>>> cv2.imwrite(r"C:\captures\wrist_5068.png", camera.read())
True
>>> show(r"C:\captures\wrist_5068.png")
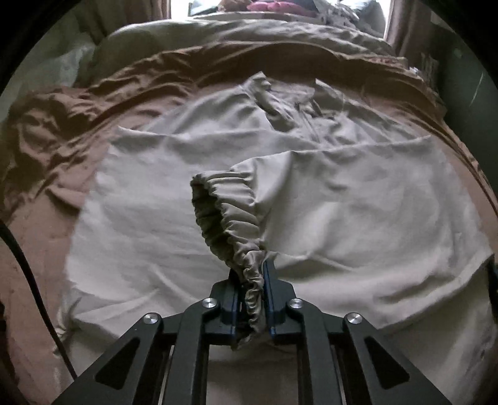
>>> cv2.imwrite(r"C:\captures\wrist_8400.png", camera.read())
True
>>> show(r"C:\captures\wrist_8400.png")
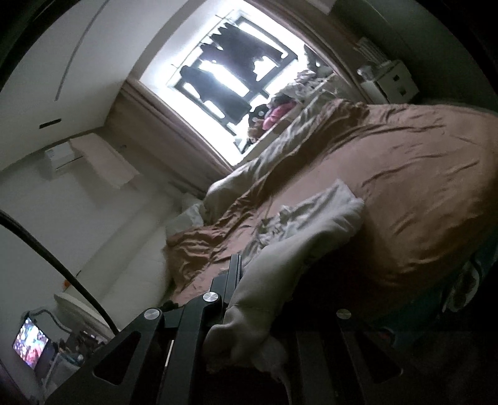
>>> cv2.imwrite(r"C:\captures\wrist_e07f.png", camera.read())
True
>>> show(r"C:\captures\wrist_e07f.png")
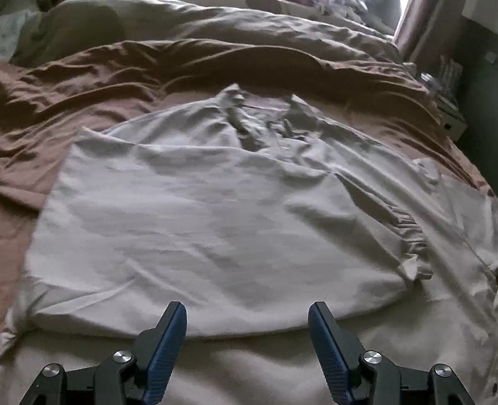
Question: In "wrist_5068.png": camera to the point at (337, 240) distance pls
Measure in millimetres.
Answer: 155 mm

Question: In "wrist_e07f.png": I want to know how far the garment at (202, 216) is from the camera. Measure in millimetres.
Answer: 269 mm

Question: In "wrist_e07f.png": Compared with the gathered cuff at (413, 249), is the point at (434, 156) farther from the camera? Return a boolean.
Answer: true

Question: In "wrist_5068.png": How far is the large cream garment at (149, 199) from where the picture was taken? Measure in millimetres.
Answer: 188 mm

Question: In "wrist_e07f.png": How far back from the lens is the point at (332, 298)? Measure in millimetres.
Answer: 218 mm

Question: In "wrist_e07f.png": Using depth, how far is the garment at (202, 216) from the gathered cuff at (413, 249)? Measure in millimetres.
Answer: 249 mm

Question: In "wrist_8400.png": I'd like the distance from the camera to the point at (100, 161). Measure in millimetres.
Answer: 1454 mm

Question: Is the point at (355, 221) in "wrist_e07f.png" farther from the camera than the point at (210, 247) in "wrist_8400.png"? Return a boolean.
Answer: false

